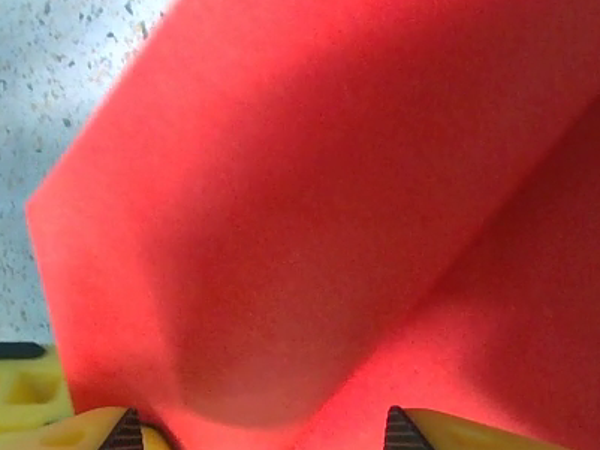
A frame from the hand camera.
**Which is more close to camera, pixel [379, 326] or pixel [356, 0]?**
pixel [356, 0]

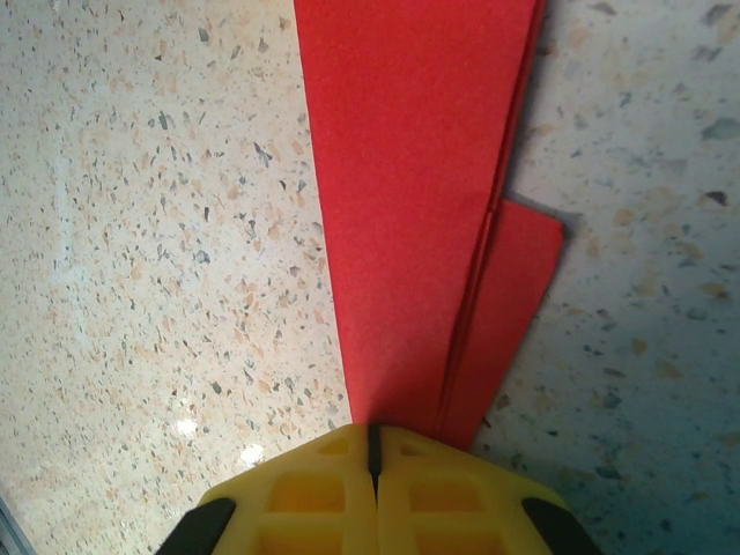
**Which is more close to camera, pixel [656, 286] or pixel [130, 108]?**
pixel [656, 286]

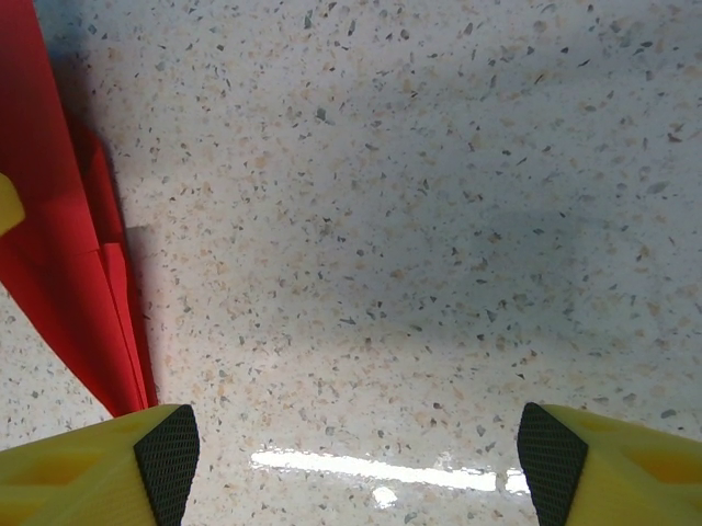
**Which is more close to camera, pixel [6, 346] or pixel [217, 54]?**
pixel [217, 54]

